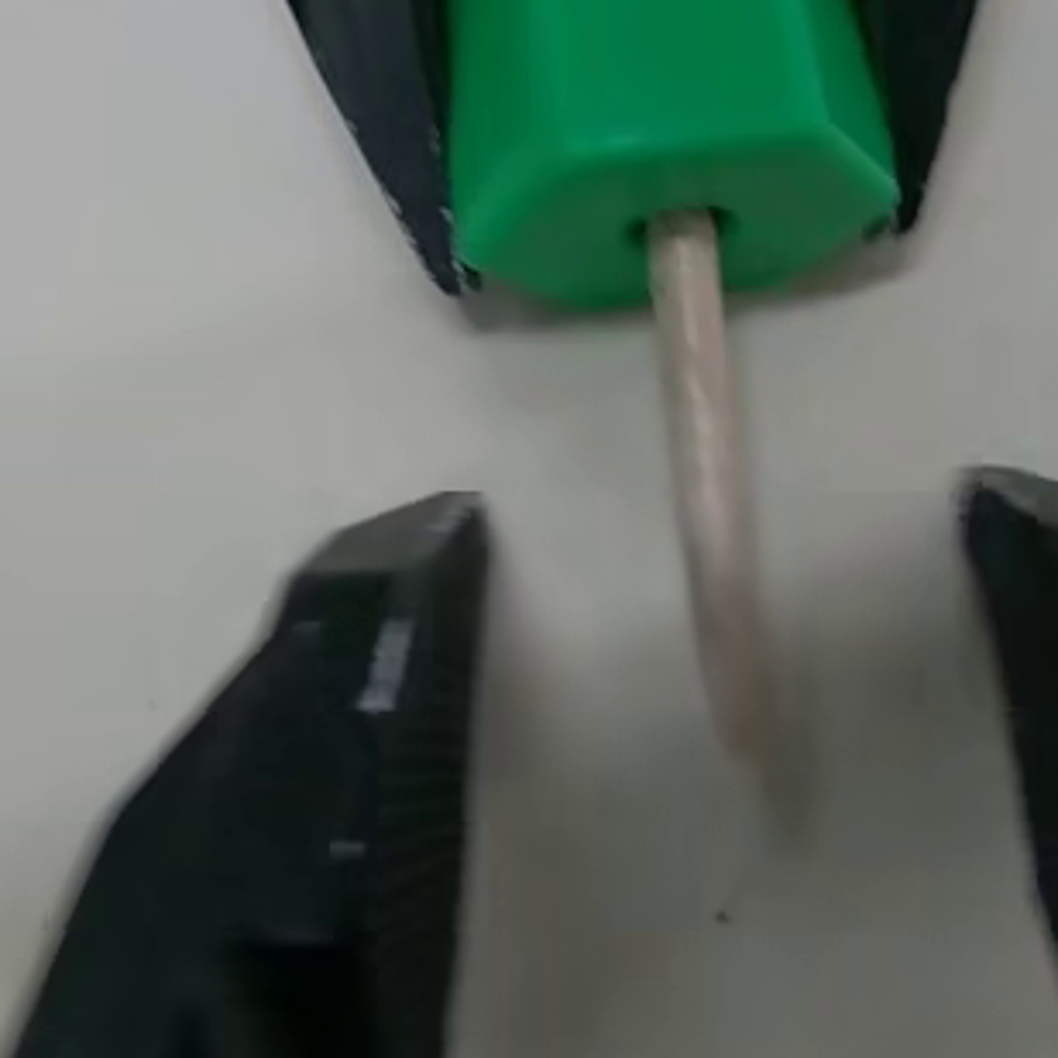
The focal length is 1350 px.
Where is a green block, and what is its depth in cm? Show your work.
Pixel: (654, 25)
Endpoints: (451, 50), (846, 0)
Apparent span = √((846 - 451)² + (50 - 0)²) = 398 px
Actual span ≈ 2.8 cm
Distance = focal length × actual span / apparent span = 1350 × 2.8 / 398 = 9.5 cm
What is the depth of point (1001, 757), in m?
0.096
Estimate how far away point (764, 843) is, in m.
0.095
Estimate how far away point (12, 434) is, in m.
0.107
